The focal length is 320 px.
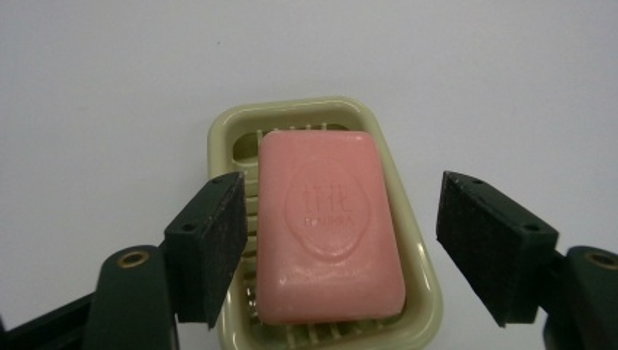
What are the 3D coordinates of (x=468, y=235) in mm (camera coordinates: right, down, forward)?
(43, 16, 85)

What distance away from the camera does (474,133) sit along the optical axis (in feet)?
0.68

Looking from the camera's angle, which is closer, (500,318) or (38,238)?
(500,318)

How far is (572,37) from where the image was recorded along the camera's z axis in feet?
0.87

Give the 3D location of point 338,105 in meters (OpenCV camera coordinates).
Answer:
(0.016, -0.037, 0.171)

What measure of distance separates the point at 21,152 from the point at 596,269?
0.25 m

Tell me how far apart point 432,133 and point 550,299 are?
0.15 meters

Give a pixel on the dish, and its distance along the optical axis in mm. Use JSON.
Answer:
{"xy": [419, 247], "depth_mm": 133}

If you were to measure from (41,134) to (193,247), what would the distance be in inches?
7.14

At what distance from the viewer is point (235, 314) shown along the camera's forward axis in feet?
0.38

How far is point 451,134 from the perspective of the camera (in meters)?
0.20

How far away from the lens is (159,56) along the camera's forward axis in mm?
223

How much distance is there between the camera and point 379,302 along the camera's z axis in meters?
0.11

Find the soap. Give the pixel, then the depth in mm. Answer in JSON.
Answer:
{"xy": [330, 225], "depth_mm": 117}

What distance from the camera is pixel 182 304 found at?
0.226ft

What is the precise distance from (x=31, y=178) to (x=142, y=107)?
2.75 inches

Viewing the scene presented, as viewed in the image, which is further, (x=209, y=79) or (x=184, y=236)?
(x=209, y=79)

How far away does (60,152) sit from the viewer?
17.9 cm

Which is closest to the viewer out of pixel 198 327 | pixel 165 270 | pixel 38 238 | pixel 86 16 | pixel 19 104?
pixel 165 270
